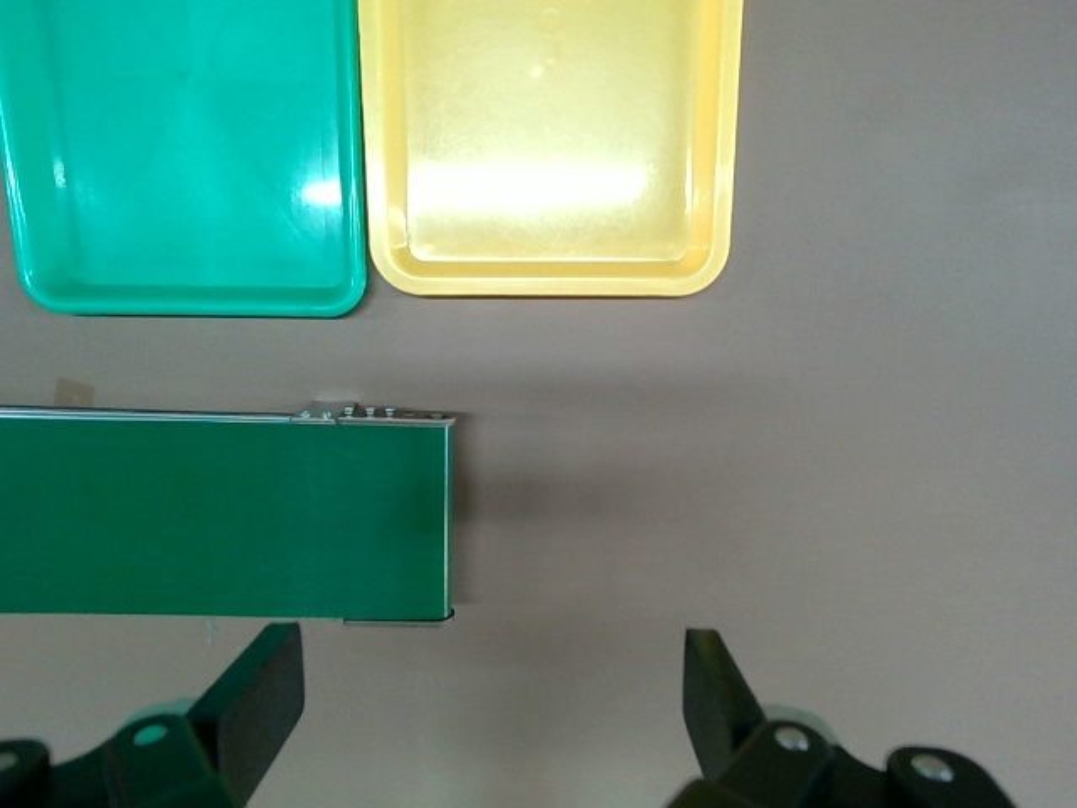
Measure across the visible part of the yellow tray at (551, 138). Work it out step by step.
Real span ≈ 26.3 cm
Edge pixels: (366, 148), (732, 148)
Apparent span = 732 − 366 = 366 px
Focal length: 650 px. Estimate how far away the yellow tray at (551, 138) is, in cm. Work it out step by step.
Distance = focal length × real span / apparent span = 650 × 26.3 / 366 = 46.7 cm
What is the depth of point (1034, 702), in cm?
60.1
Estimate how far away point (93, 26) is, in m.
0.46
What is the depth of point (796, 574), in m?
0.57
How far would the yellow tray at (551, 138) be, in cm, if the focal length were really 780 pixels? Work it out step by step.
Distance = focal length × real span / apparent span = 780 × 26.3 / 366 = 56.0 cm
